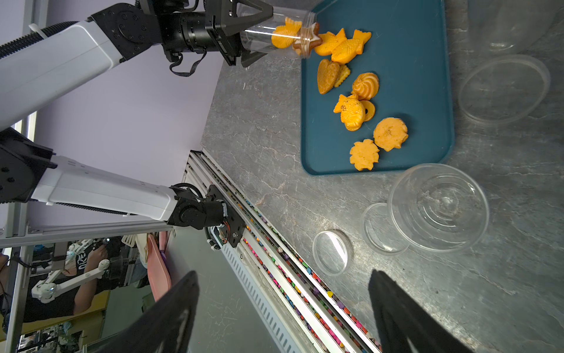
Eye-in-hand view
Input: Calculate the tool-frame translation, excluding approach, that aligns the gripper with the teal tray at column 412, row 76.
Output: Right: 17.2 centimeters / up: 7.6 centimeters.
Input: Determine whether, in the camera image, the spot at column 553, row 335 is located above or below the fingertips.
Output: Below.
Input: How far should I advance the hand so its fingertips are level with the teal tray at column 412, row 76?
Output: 23.3 centimeters.
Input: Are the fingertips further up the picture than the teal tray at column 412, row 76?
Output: No.
